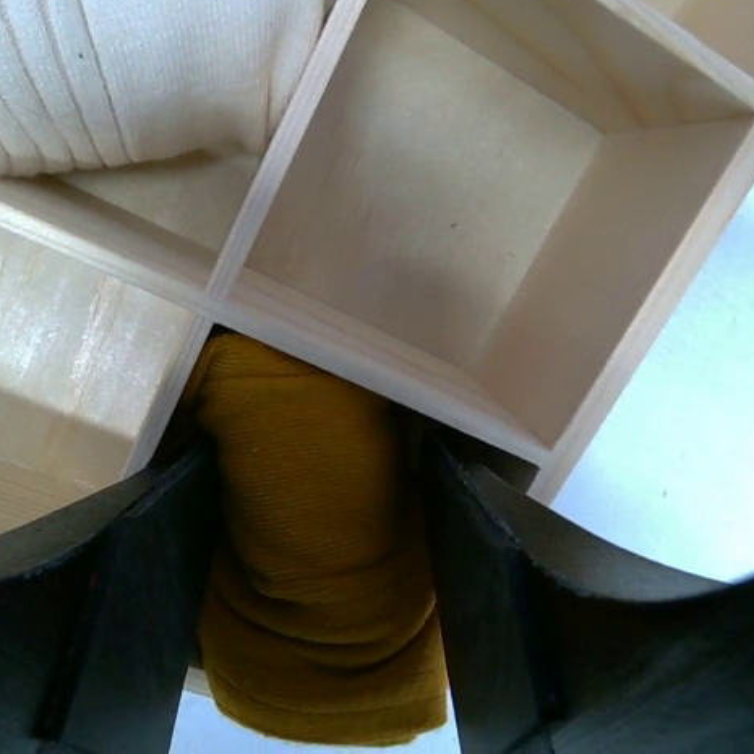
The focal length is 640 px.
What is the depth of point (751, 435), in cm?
19.5
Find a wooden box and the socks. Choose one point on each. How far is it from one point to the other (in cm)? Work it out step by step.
Wooden box: pixel (672, 268), depth ~ 11.6 cm
Socks: pixel (317, 626), depth ~ 12.5 cm
Gap in the image plane ~ 9.6 cm
Depth gap = 12.5 - 11.6 = 0.9 cm
Straight-line distance = sqrt(gap in the image plane**2 + depth gap**2) = sqrt(9.6**2 + 0.9**2) = 9.6 cm
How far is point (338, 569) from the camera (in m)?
0.123
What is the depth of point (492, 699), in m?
0.086
